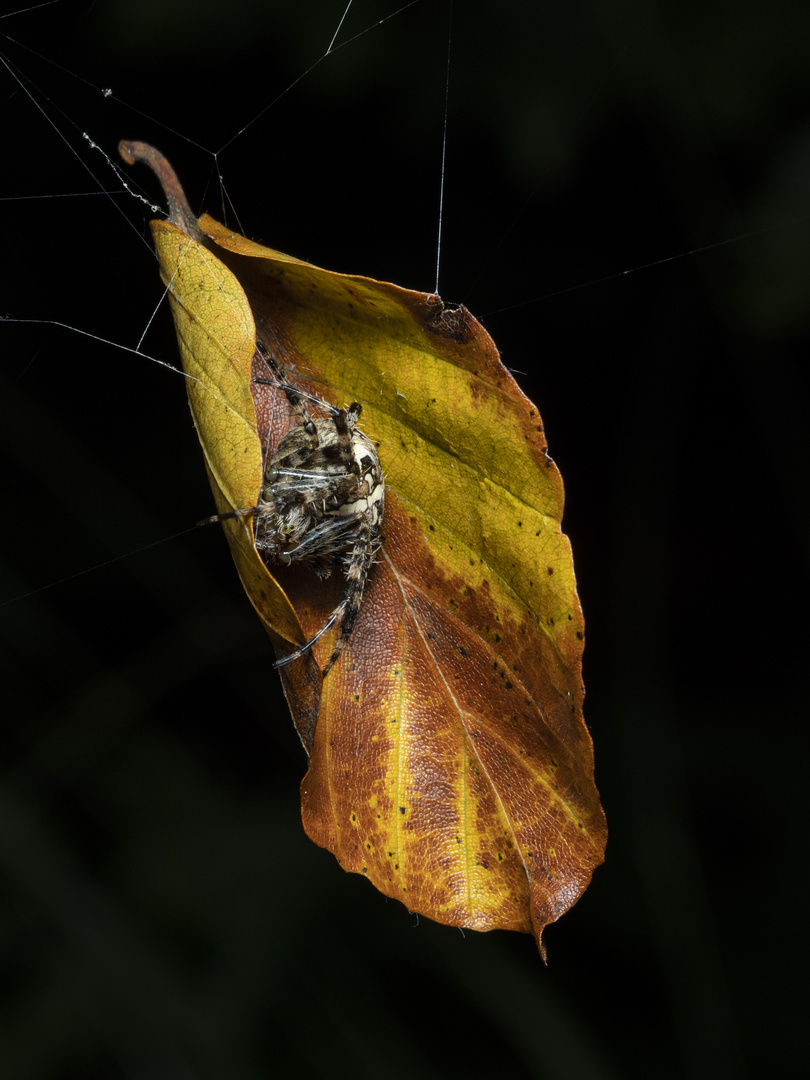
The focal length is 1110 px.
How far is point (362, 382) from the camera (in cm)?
6.8
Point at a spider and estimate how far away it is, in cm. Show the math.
Pixel: (321, 503)
Edge pixels: (259, 345), (331, 669)
Span in pixels = √((331 - 259)² + (669 - 345)²) = 332 px
Actual span ≈ 2.3 cm
Distance = focal length · actual span / span in pixels = 1110 · 2.3 / 332 = 7.7 cm
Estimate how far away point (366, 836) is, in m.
0.071
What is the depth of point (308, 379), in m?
0.070
